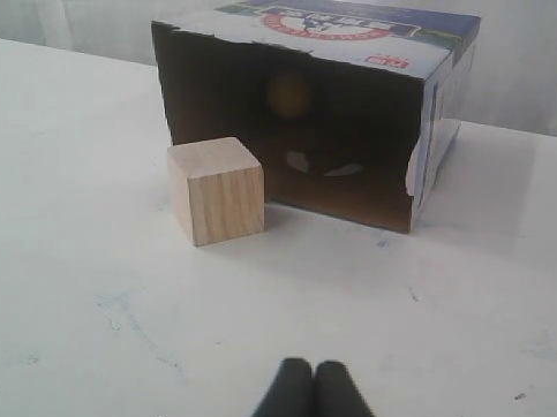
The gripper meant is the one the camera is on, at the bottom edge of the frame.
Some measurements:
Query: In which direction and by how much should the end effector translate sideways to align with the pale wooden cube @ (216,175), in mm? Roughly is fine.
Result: Left by 68 millimetres
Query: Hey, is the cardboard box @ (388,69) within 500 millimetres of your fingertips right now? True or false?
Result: True
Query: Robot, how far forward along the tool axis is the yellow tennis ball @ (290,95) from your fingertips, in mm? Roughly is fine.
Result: 367 millimetres
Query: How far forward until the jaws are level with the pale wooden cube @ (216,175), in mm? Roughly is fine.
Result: 316 millimetres
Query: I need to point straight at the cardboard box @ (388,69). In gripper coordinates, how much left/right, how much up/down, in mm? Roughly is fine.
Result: Right by 58 millimetres; up by 52 millimetres
